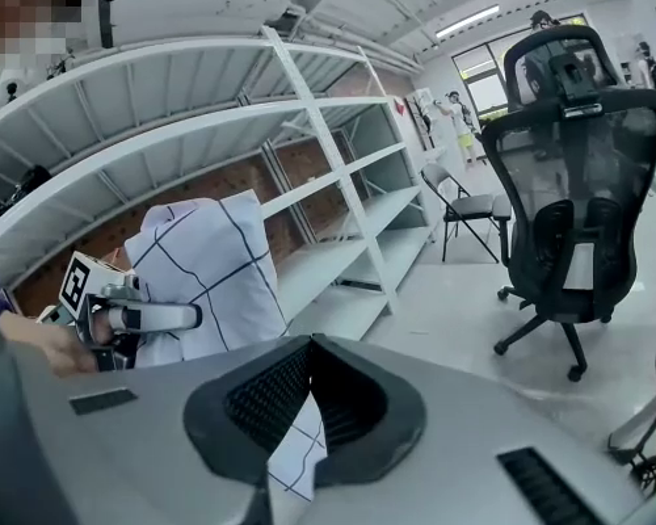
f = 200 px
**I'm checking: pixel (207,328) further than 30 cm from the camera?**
no

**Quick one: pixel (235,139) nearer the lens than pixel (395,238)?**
yes

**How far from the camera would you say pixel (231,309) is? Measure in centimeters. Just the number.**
16.8

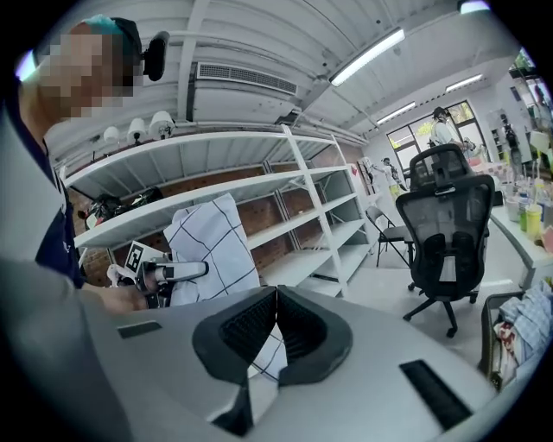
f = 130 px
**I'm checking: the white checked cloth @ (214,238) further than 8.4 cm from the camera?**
yes

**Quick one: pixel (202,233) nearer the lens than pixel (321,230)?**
yes

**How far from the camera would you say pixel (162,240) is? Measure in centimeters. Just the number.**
100.6

